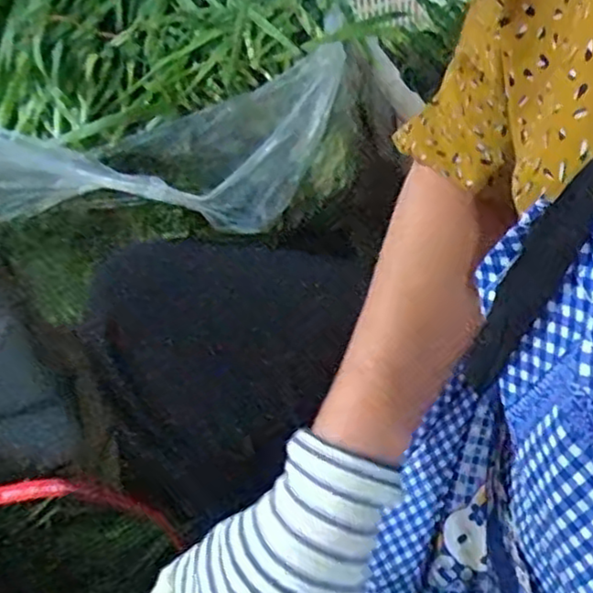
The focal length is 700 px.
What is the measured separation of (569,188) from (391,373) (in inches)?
6.71

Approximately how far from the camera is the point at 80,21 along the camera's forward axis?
61.1 cm

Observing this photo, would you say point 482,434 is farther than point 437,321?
Yes

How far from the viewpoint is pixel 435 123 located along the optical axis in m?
0.377

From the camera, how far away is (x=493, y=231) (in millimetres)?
356

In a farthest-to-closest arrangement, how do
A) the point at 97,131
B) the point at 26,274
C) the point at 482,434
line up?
the point at 26,274
the point at 97,131
the point at 482,434

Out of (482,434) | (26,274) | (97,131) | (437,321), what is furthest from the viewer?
(26,274)

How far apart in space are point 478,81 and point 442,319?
0.121 meters

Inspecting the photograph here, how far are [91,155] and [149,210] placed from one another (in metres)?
0.073

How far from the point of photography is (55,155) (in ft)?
1.742

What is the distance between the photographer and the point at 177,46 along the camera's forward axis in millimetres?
583

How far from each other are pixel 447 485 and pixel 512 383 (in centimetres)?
17.7

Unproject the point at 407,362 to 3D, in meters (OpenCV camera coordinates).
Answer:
(0.058, 0.034, 0.356)

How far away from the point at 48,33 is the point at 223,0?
0.140 metres

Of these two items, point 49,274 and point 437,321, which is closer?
point 437,321

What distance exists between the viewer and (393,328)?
0.359 m

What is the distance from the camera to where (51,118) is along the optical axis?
563 mm

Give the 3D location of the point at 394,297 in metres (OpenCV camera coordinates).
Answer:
(0.053, 0.001, 0.366)

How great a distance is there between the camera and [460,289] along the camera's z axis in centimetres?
36.1

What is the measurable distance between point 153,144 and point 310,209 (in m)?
0.169

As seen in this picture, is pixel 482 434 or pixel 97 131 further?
pixel 97 131

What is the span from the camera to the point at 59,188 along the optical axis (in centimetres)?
53.4

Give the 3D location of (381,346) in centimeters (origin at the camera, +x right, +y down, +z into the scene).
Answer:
(4.4, 2.5, 35.6)
